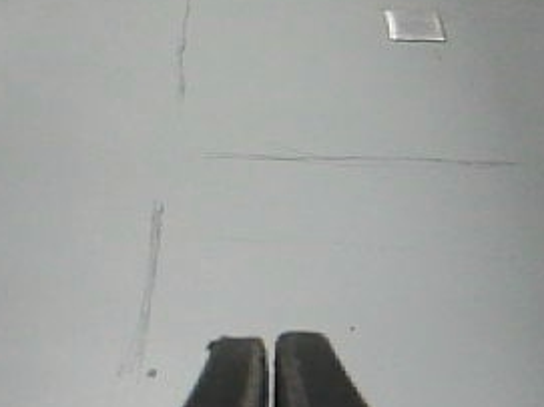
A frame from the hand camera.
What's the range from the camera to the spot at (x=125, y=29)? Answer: 2.00 meters.
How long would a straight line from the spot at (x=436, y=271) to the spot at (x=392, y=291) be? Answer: 0.08 meters.
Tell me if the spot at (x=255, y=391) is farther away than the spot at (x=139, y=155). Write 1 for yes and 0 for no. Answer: 0
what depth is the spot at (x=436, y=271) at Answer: 1.49 meters.
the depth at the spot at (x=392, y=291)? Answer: 1.46 meters.
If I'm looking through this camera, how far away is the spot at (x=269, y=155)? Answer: 1.70 meters.
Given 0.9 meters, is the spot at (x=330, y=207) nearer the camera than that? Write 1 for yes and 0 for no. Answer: 0
